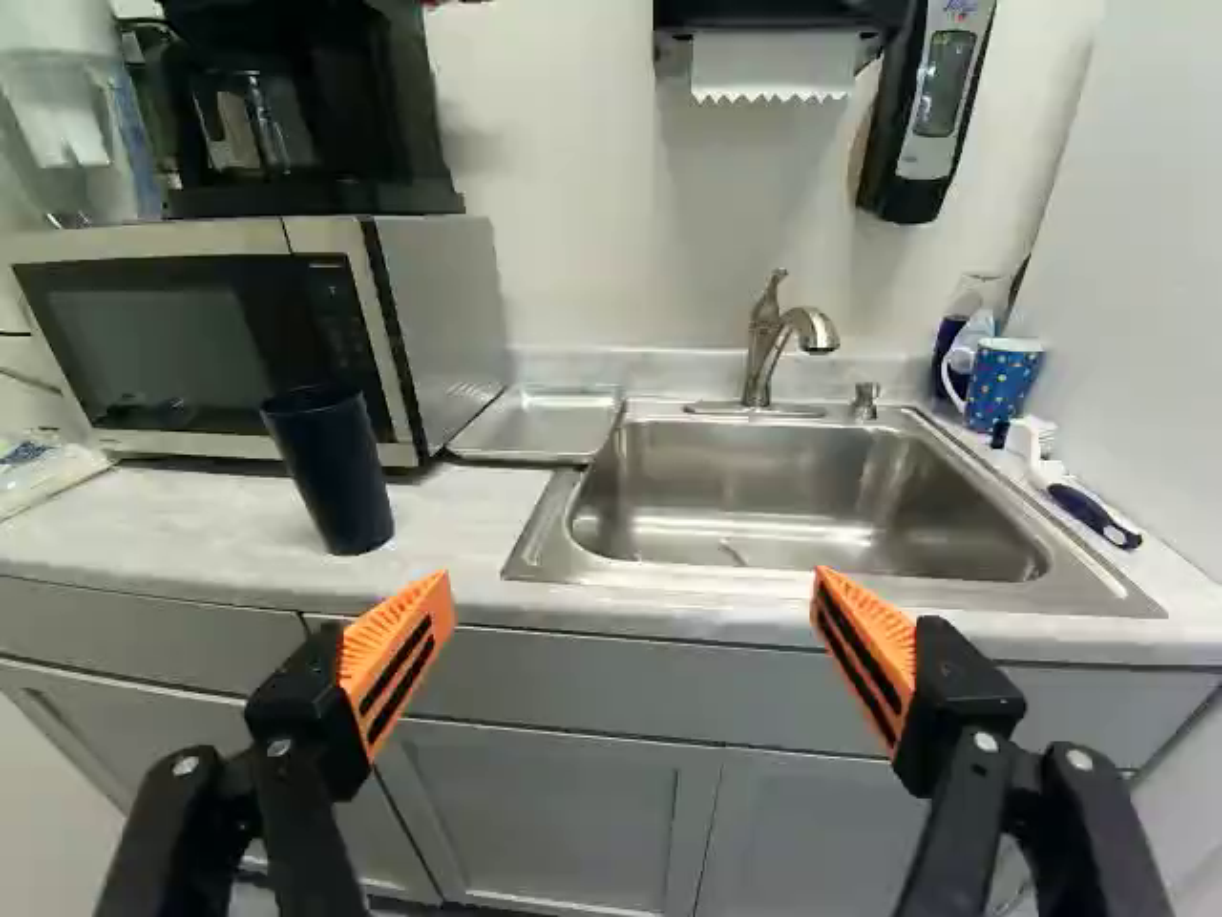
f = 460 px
* **lens-to-blue dotted mug distance:** 687mm
* **the dark tumbler longest dimension:** 178mm
* **the microwave seen at column 172, row 325 to the blue dotted mug seen at column 1007, row 363 straight line:** 1132mm
* **distance from camera to the dark tumbler:** 414mm
